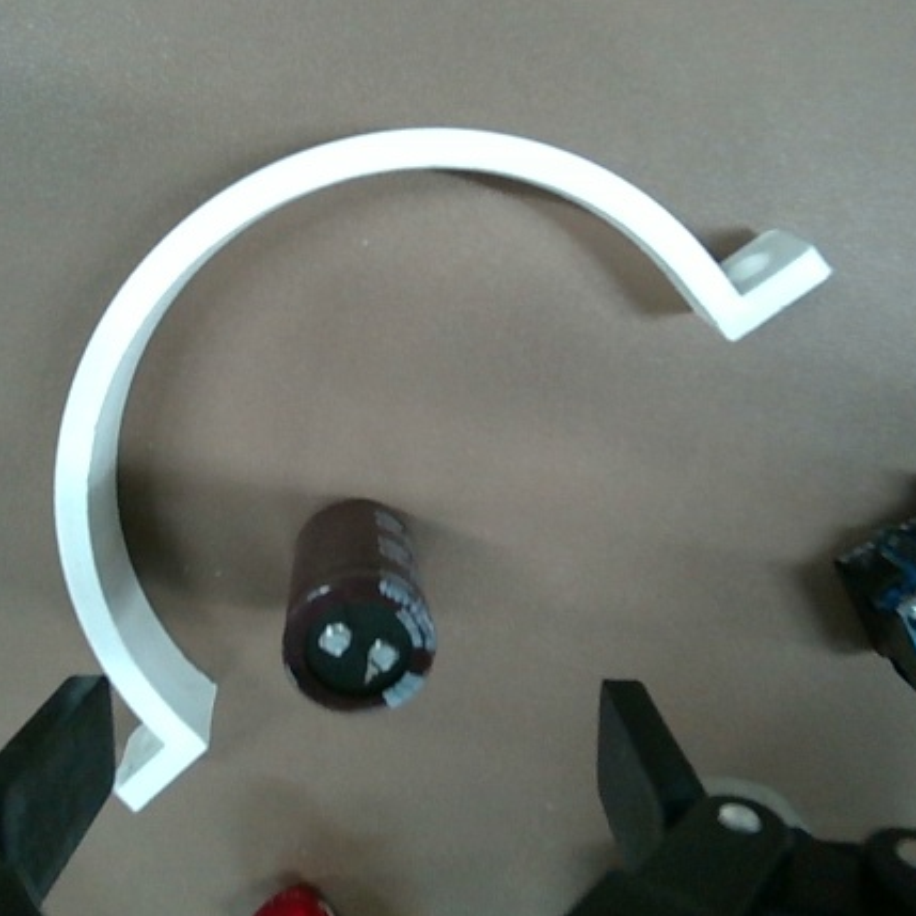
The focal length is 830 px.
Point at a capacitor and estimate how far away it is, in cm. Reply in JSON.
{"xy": [355, 607], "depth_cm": 15.6}
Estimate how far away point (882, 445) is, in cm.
20.7
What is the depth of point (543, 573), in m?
0.209
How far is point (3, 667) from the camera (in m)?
0.204
